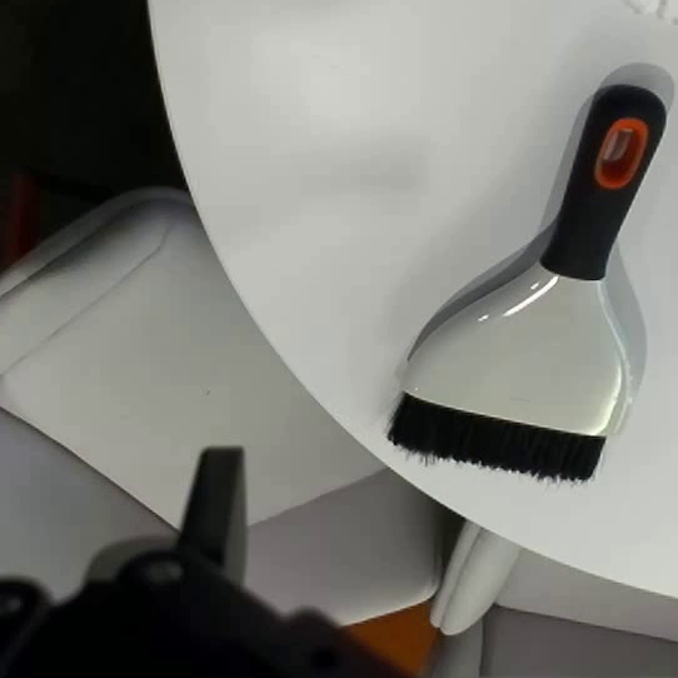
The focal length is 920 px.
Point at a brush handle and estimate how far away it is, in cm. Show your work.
Position in the image: (624, 126)
Edges: (571, 277), (638, 88)
Size in pixels = sqrt((638 - 571)^2 + (277 - 88)^2) = 201 px
Real size: about 10.2 cm
Depth = focal length * real size / size in pixels = 920 * 10.2 / 201 = 46.7 cm
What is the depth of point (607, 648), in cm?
126.6
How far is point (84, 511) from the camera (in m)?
1.251
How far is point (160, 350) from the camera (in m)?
1.070
